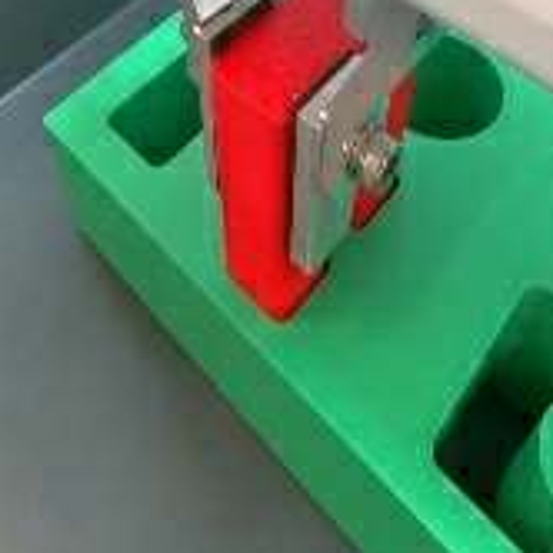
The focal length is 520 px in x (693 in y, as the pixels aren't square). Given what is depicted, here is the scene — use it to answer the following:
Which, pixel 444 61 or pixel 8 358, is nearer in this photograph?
pixel 8 358

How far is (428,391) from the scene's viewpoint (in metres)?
0.153

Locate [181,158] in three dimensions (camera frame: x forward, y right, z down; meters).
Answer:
(0.197, -0.036, -0.034)

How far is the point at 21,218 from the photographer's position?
25.4 cm

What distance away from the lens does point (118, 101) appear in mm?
213

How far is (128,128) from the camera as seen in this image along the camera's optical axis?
8.55 inches

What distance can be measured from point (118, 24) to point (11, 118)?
8.5 cm

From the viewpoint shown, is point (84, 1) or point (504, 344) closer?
point (504, 344)

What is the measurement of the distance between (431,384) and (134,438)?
113 mm

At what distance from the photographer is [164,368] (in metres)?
0.213

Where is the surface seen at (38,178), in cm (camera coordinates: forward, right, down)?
(26.7, -12.5, -3.9)

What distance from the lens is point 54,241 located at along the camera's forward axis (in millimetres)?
247

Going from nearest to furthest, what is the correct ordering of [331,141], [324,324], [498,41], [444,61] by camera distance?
1. [498,41]
2. [331,141]
3. [324,324]
4. [444,61]

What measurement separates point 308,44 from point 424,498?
9.2 centimetres

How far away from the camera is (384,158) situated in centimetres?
11.2

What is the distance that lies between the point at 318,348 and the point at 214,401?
0.209 feet

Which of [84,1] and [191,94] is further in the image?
[84,1]

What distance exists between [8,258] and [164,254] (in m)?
0.110

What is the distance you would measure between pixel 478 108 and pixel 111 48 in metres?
0.216

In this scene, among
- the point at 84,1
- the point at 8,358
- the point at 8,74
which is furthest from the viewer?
the point at 84,1

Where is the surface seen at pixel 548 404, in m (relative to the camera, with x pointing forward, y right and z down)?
(0.192, 0.098, 0.035)

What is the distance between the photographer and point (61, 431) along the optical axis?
200 mm

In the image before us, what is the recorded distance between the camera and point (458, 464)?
19.5 cm
